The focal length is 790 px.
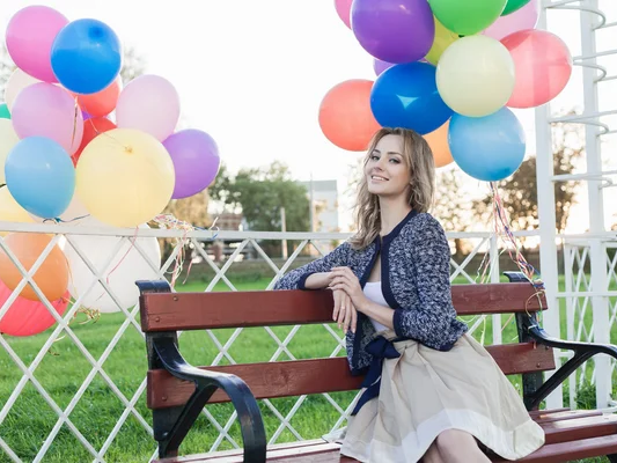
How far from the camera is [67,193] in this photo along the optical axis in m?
3.17

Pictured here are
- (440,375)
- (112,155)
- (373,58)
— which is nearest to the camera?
(440,375)

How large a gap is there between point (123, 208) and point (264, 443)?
1394 mm

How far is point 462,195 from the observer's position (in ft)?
83.6

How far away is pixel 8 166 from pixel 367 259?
1461 millimetres

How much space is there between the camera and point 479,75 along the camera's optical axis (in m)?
2.94

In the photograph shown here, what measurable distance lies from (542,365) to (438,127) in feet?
3.57

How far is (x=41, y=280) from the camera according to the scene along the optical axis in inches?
132

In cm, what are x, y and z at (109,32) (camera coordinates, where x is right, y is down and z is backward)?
(-82, -82, -328)

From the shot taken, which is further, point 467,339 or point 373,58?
point 373,58

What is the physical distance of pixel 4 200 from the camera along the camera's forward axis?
3653mm

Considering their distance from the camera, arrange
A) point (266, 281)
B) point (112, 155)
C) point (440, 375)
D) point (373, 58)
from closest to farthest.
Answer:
point (440, 375) < point (112, 155) < point (373, 58) < point (266, 281)

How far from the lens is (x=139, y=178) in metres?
3.12

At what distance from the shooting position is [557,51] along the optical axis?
3.28 metres

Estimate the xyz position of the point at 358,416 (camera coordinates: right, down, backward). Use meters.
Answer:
(0.16, 0.61, -2.59)

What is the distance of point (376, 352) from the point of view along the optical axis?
8.75ft

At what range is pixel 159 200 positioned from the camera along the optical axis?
3.22 meters

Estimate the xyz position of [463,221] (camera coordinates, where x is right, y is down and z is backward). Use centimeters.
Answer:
(502, -32, -2554)

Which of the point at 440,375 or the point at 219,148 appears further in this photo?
the point at 219,148

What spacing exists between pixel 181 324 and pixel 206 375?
336 millimetres

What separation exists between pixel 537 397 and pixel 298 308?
1.17m

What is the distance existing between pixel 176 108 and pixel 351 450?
6.29 feet
